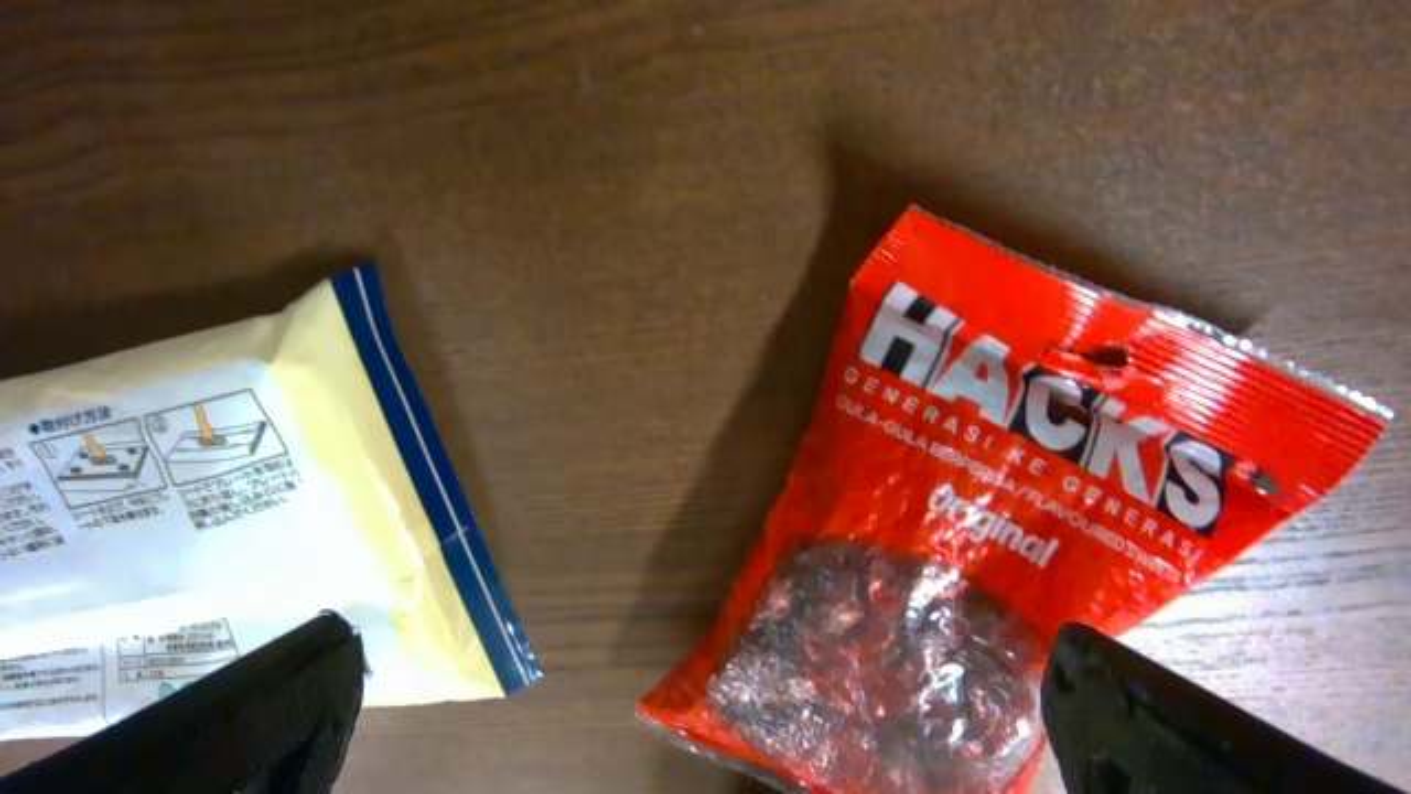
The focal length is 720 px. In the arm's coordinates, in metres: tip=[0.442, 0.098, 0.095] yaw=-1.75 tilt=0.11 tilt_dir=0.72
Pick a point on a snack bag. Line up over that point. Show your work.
Snack bag: at (1061, 448)
Spot straight below the gripper: (735, 394)
Error right in the picture ≈ 0.072 m
Error up in the picture ≈ 0.001 m
Picture right, in the arm's axes = (cos(yaw), sin(yaw)) = (cos(-1.75), sin(-1.75)) = (-0.178, -0.984)
Picture up, in the arm's axes = (-sin(yaw), cos(yaw)) = (0.984, -0.178)
Move = error right * picture right + error up * picture up = 0.072 * (-0.178, -0.984) + 0.001 * (0.984, -0.178) = (-0.012, -0.071) m
New position = tip + move = (0.442, 0.098) + (-0.012, -0.071) = (0.430, 0.027) m
Length of the move = sqrt((-0.012)^2 + (-0.071)^2) = 0.072 m
Lined up already (within 0.02 m)? 0.072 >= 0.02, so no
